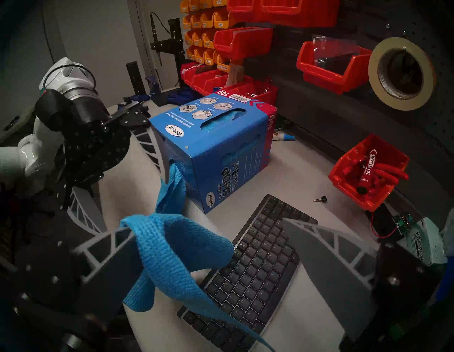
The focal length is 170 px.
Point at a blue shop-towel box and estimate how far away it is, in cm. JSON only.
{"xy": [220, 138], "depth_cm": 31.1}
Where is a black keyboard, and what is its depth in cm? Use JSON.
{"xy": [257, 257], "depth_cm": 31.1}
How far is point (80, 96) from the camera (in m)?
0.20
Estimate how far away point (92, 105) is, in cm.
19.8
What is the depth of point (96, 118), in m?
0.18
